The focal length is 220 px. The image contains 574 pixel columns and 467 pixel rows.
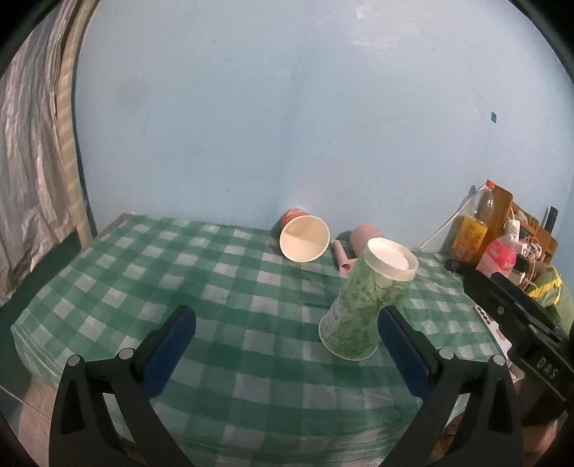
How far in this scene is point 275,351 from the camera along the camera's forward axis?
228 millimetres

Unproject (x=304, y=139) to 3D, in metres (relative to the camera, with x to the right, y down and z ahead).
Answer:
(0.036, -0.197, 0.392)

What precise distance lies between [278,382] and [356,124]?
444mm

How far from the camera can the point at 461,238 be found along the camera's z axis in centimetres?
47.7

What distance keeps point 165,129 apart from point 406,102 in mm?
505

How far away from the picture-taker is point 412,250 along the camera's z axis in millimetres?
525

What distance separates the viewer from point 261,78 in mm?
325

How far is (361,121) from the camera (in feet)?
1.23

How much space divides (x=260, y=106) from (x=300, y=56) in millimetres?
129

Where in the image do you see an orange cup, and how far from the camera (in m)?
(304, 238), 0.448 m

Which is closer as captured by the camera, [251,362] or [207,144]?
[251,362]

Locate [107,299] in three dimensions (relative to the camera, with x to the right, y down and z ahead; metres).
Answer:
(-0.243, 0.078, 0.221)

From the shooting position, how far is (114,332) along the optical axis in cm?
18.6

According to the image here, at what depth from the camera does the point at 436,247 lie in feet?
1.78

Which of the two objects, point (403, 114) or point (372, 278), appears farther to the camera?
point (403, 114)

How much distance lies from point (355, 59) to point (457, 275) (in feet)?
1.86

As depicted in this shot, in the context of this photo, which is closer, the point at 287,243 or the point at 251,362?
the point at 251,362

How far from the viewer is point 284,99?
1.148 feet
